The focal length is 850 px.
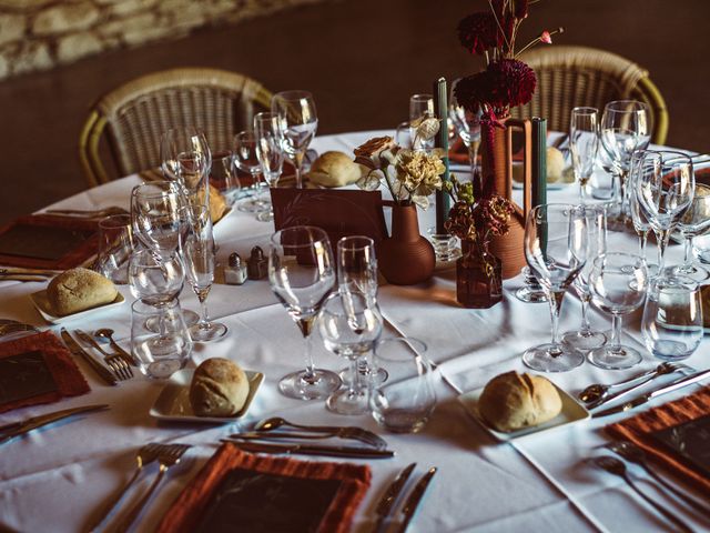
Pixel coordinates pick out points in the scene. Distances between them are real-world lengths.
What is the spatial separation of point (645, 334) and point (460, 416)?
34 cm

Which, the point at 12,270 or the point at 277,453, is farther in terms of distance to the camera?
the point at 12,270

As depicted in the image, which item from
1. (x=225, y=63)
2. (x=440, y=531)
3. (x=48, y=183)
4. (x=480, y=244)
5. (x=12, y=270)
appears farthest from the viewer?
(x=225, y=63)

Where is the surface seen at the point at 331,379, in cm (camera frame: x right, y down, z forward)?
(-4, 18, 136)

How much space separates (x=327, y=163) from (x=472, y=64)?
170 inches

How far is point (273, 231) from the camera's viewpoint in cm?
195

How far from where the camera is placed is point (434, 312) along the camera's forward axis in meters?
1.57

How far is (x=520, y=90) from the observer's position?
1507 mm

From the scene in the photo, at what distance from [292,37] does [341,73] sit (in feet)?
4.19

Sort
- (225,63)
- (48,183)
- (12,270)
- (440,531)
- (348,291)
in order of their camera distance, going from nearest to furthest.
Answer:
1. (440,531)
2. (348,291)
3. (12,270)
4. (48,183)
5. (225,63)

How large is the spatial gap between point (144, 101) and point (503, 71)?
1644 millimetres

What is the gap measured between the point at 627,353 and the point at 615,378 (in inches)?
2.9

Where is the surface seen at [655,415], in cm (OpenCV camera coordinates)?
(42, 21, 121)

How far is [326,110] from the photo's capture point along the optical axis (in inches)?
221

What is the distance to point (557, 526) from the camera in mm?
1026

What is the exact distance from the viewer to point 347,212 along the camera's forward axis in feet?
5.60

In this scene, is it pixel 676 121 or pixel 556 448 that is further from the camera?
pixel 676 121

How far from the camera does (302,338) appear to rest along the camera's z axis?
1510 millimetres

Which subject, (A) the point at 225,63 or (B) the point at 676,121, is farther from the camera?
(A) the point at 225,63

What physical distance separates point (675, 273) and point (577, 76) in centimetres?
135

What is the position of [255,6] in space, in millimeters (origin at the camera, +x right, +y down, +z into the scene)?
(-943, -2471, 8102)

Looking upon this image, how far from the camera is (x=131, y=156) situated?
281 centimetres

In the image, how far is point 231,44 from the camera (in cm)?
727
